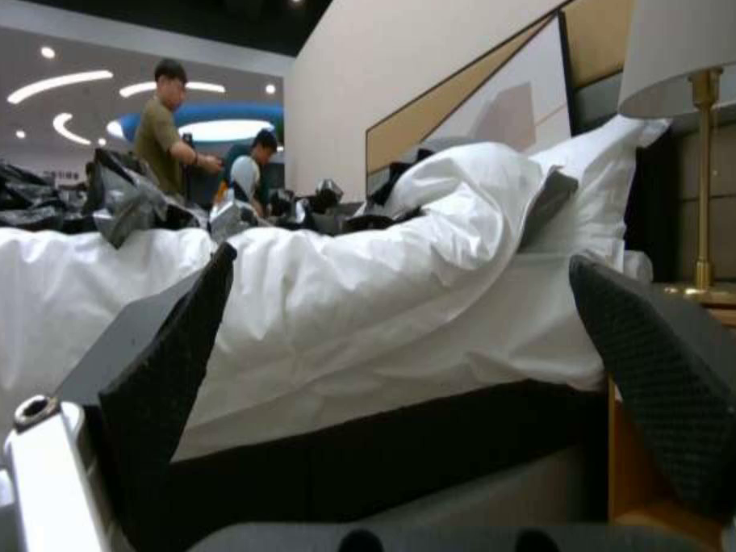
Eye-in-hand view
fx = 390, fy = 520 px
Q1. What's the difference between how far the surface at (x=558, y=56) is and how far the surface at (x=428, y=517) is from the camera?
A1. 0.492 meters.

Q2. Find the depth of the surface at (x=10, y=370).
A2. 0.416 meters.

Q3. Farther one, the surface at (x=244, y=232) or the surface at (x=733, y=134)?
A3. The surface at (x=733, y=134).

